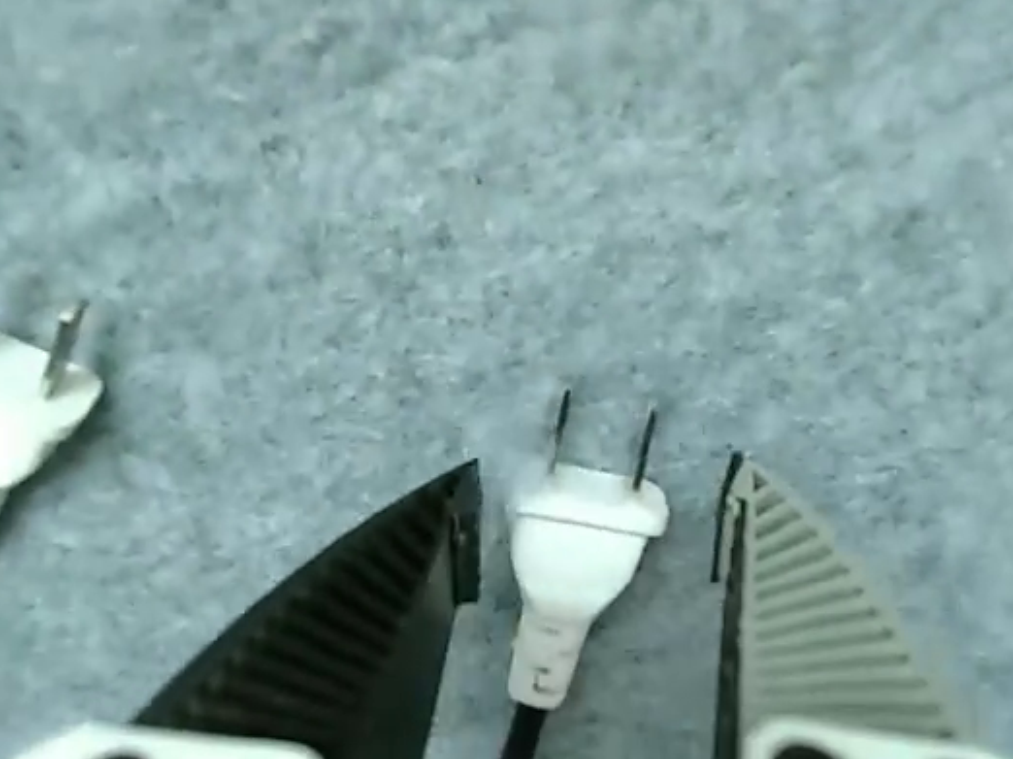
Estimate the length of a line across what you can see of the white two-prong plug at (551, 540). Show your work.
True size ≈ 2.0 cm
Edges: (511, 516), (627, 585)
Size in the image = √((627 − 511)² + (585 − 516)²) = 135 px
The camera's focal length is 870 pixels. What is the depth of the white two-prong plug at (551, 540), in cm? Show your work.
Distance = focal length × true size / size in the image = 870 × 2.0 / 135 = 12.9 cm
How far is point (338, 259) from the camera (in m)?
0.12
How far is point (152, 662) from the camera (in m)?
0.15
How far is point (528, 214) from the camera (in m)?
0.12
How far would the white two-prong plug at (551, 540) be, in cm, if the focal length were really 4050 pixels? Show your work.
Distance = focal length × true size / size in the image = 4050 × 2.0 / 135 = 60.0 cm
